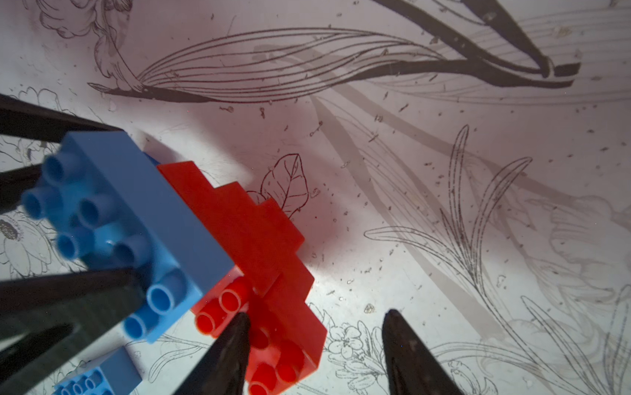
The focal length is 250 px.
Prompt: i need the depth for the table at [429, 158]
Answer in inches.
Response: 4.9

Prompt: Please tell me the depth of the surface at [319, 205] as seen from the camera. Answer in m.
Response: 0.145

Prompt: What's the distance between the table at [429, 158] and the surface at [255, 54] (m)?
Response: 0.107

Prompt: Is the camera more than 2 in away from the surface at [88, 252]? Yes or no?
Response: Yes.

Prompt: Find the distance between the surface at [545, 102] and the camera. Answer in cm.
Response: 10.8

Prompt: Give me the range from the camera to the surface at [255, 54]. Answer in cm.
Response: 13.6

